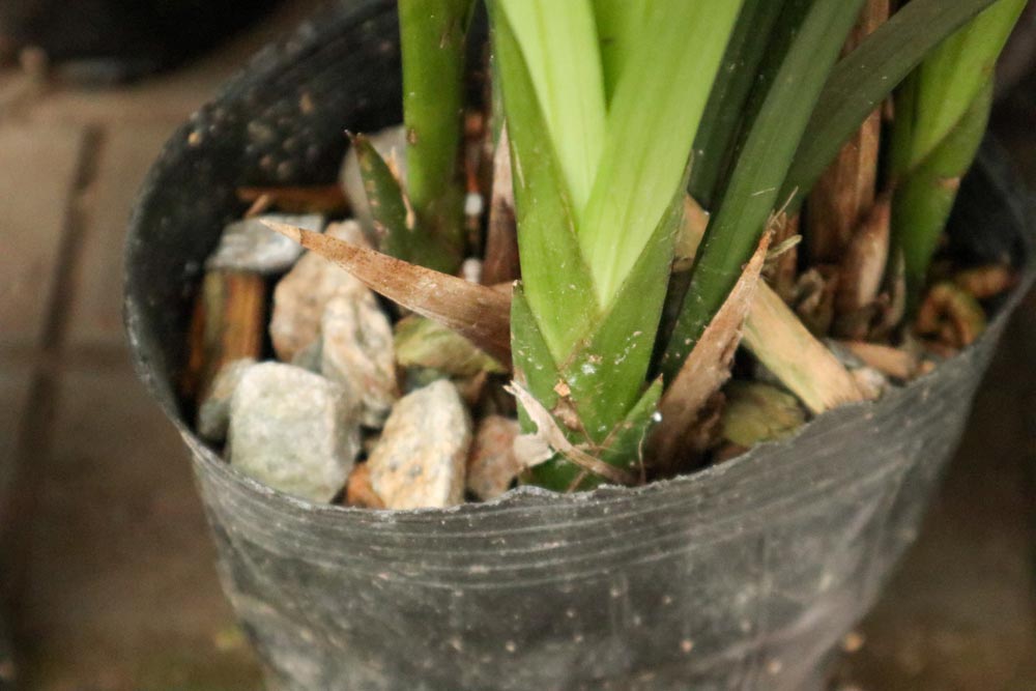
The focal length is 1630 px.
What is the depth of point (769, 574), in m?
0.385
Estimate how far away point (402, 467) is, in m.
0.383
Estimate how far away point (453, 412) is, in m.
0.385
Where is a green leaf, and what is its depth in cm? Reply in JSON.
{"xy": [624, 335], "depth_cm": 32.9}
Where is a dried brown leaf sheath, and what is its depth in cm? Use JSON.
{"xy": [420, 290], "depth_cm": 34.9}
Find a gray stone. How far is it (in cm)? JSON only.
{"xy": [293, 431], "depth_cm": 38.5}
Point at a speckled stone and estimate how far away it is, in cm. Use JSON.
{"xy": [312, 295], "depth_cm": 42.1}
